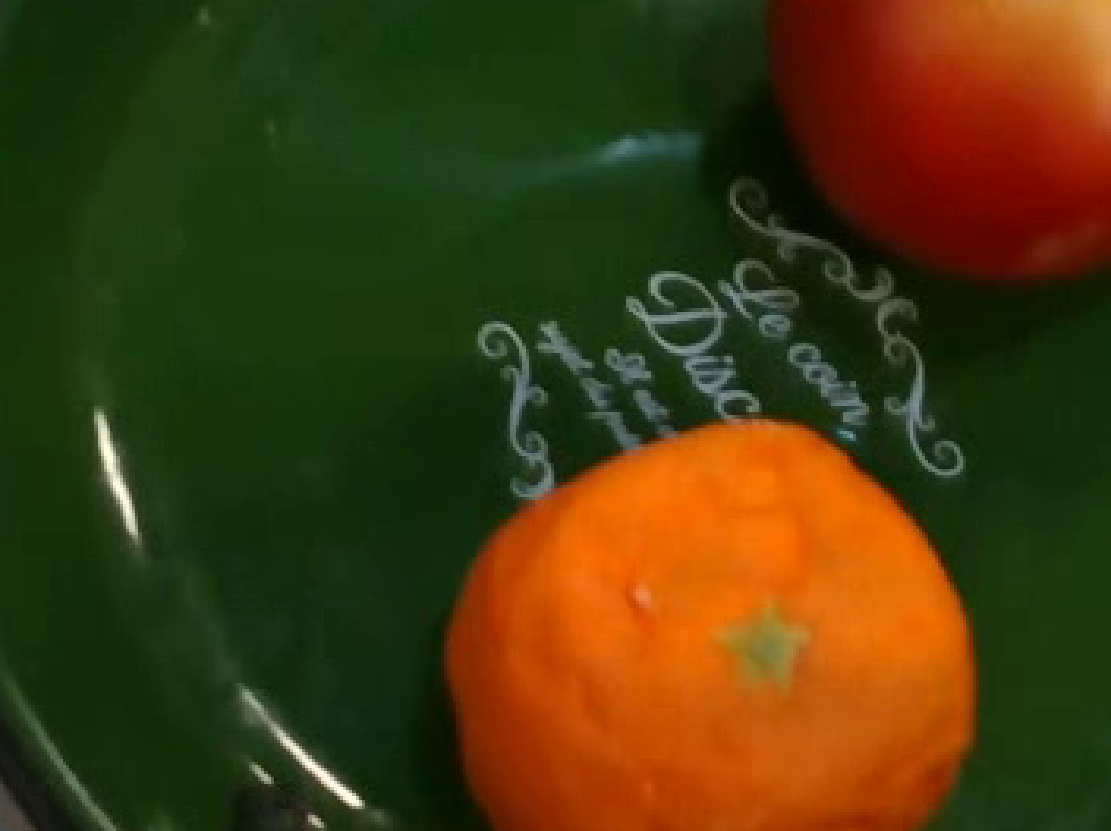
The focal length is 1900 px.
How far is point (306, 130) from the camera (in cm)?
28.5
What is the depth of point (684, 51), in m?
0.291
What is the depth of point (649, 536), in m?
0.218
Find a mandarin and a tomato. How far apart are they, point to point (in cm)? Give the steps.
Mandarin: at (712, 672), depth ≈ 21.1 cm
Tomato: at (1062, 4), depth ≈ 23.0 cm
Offset across the image ≈ 9.0 cm
Depth offset = 23.0 - 21.1 = 1.9 cm
Straight-line distance = √(offset across the image² + depth offset²) = √(9.0² + 1.9²) = 9.2 cm
